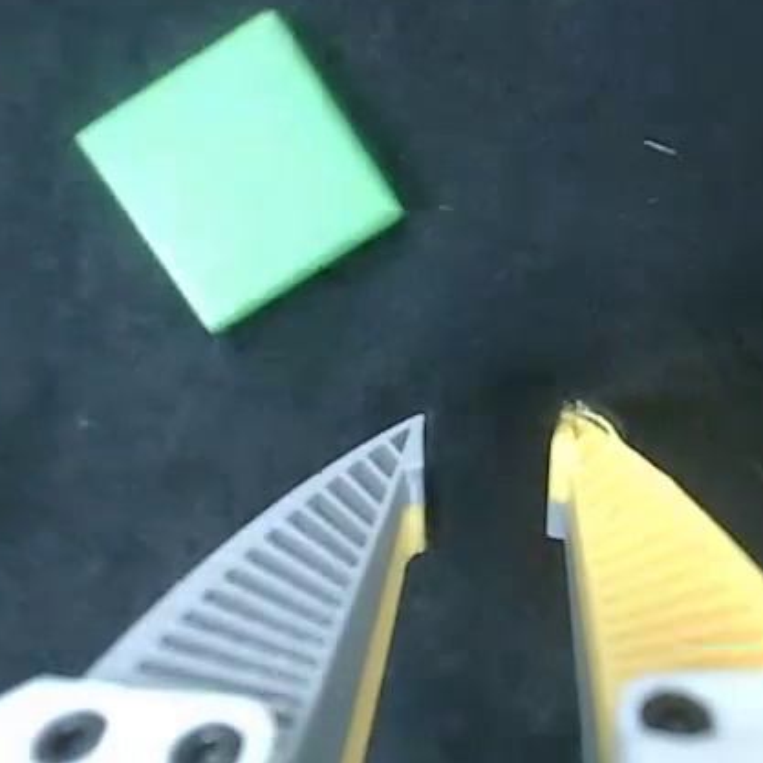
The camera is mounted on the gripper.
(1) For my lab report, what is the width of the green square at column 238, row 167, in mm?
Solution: 35 mm
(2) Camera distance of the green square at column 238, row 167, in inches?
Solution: 4.7 in
